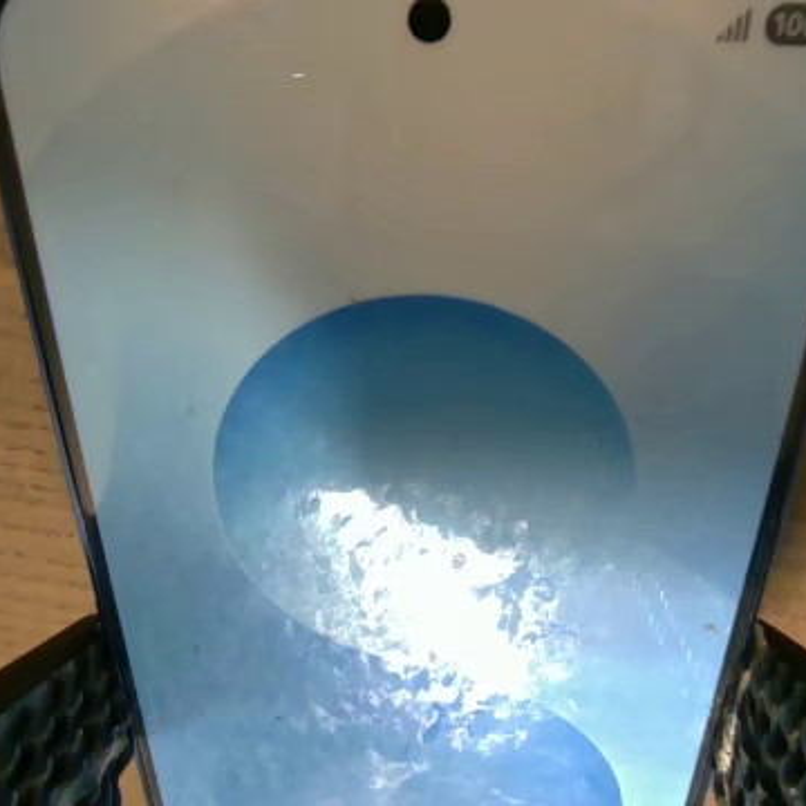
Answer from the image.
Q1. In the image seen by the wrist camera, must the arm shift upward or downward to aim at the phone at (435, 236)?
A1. up

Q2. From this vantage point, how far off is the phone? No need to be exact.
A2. about 7 centimetres

